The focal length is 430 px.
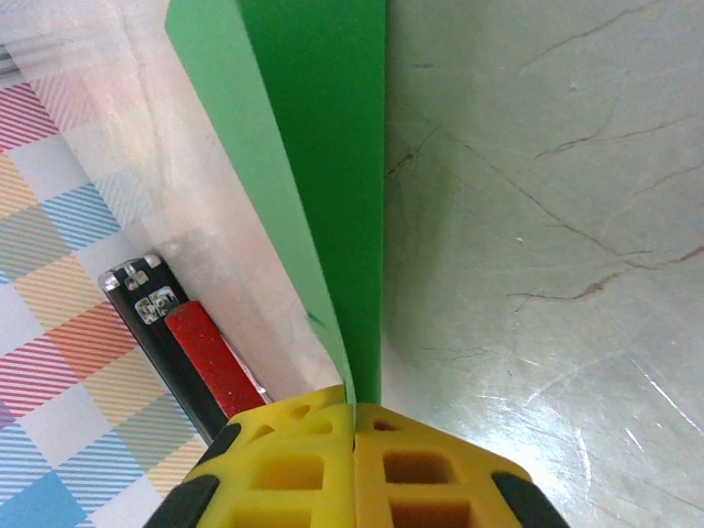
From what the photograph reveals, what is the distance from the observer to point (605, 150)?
76mm

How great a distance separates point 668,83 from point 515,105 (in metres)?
0.03

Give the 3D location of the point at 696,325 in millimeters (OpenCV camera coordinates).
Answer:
(65, 11, 80)

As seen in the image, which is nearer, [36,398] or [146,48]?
[146,48]

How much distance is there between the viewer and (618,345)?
3.72 inches

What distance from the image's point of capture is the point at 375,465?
0.215ft

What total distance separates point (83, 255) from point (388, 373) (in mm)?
627

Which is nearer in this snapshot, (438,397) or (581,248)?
(581,248)

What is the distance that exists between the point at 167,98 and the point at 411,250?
0.17 metres

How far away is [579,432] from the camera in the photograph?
0.388 ft

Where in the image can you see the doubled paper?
[330, 132]

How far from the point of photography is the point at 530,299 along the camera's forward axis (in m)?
0.11

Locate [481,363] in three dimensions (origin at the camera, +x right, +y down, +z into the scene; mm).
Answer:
(42, 31, 136)

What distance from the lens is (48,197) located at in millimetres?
638

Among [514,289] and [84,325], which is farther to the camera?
[84,325]

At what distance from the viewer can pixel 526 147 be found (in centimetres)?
8.7

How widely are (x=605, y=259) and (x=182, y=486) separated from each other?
3.40 inches

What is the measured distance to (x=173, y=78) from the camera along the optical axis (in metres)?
0.21
